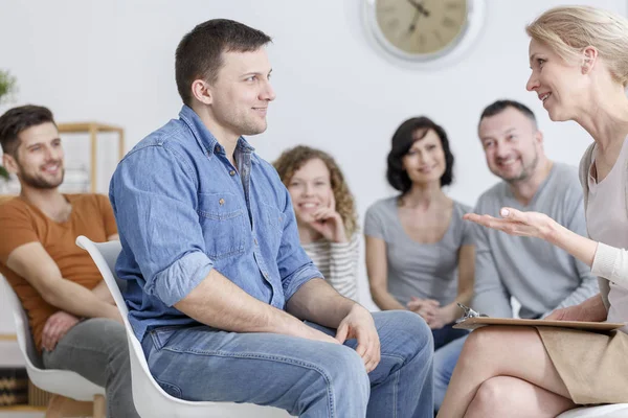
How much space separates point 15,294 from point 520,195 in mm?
1782

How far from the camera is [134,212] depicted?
1613 millimetres

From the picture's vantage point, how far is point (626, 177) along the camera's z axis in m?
1.68

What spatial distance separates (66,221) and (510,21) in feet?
8.79

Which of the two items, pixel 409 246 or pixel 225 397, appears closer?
pixel 225 397

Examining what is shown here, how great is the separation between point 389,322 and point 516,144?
139 centimetres

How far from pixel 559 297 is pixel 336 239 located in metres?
0.81

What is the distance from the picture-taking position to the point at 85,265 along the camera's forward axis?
2811 mm

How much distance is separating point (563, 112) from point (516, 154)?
1148 millimetres

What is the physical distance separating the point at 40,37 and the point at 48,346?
2.57 metres

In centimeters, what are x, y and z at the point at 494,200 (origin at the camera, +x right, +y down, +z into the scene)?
(68, -3, 303)

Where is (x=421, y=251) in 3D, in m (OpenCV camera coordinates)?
(0.41, 0.16, 3.12)

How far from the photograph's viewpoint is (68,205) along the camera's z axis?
2.91 m

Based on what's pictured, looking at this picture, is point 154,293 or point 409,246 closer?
point 154,293

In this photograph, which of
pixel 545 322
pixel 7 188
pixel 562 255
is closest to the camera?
pixel 545 322

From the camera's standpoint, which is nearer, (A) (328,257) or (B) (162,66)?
(A) (328,257)

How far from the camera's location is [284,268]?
6.42ft

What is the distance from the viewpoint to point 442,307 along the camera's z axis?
307cm

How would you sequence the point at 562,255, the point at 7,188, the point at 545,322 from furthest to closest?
the point at 7,188
the point at 562,255
the point at 545,322

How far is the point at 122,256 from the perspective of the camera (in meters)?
1.76

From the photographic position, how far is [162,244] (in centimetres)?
158

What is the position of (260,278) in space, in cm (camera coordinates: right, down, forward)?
(-12, 15, 180)

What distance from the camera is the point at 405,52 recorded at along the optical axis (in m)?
4.40
